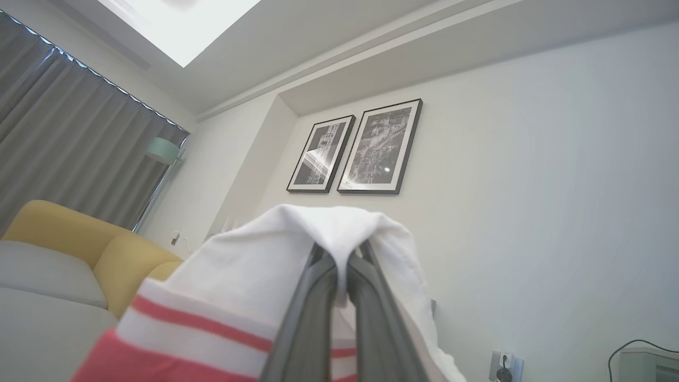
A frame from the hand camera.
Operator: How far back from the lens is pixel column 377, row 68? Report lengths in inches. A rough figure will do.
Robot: The estimated depth of pixel column 377, row 68 from the camera is 67 inches.
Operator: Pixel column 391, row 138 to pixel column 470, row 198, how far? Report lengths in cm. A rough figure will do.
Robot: Going straight from pixel column 391, row 138 to pixel column 470, row 198 covers 63 centimeters.
